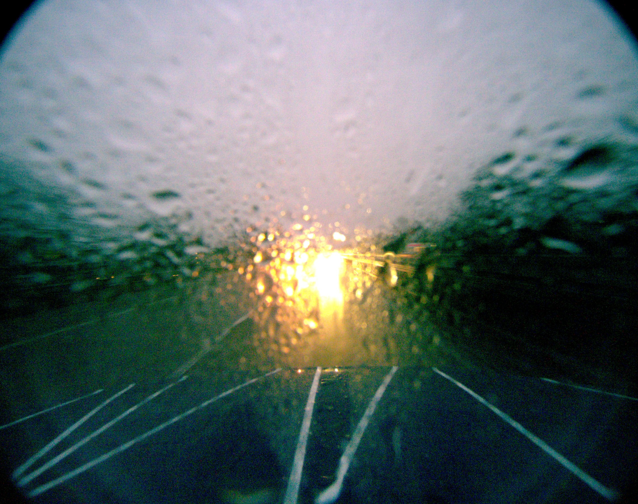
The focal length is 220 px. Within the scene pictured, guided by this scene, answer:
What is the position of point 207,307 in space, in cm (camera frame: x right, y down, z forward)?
(-370, 175, 737)

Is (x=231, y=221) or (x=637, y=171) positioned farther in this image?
(x=231, y=221)

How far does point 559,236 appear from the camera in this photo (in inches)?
829

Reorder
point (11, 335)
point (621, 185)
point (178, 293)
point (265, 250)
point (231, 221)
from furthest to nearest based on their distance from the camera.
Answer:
point (265, 250)
point (231, 221)
point (621, 185)
point (178, 293)
point (11, 335)

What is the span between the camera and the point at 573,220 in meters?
20.0

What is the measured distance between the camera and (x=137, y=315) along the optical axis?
6.70 metres

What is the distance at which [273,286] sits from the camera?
11359 mm

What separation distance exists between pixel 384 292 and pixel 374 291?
0.48 meters

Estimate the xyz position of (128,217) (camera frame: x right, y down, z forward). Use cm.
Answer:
(-1787, -349, 2092)

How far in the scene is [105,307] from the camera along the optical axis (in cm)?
821

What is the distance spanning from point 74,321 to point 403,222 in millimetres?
60734

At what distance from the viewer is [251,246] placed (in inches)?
1758

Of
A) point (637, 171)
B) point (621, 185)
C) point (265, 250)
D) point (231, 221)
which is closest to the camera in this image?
point (637, 171)

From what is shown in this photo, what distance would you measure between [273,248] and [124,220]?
134 ft

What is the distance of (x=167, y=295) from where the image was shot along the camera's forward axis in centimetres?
1025

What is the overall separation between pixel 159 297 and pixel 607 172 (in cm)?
3037

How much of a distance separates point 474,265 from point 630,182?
73.0 feet

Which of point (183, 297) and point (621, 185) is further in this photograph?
point (621, 185)

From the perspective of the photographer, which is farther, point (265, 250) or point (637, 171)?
point (265, 250)

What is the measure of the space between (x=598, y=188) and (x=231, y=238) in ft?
147

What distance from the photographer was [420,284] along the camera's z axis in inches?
377

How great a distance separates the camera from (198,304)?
7.94 m

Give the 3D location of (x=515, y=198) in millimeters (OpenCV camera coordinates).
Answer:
(22113, -6349, 25400)
